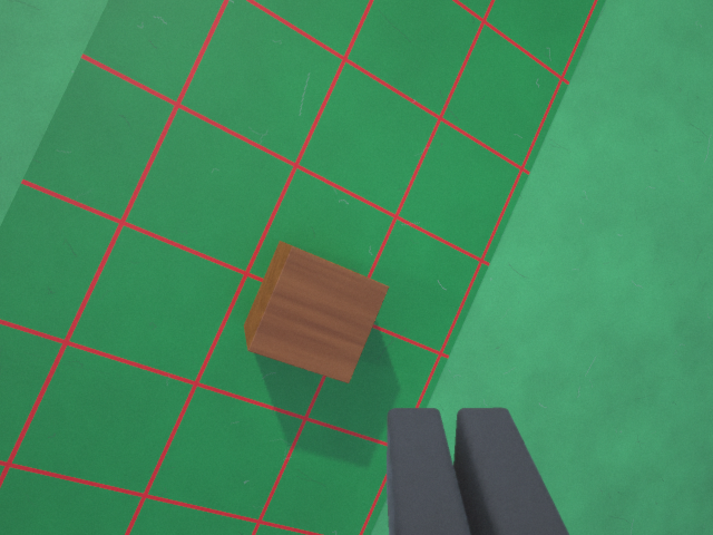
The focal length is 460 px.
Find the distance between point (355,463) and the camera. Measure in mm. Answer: 243
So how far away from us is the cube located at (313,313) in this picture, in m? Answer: 0.183
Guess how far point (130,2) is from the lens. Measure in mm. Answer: 193
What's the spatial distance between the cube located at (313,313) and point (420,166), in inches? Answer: 4.0
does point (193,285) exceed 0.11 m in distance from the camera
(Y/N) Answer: Y.
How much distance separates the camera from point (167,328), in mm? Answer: 211
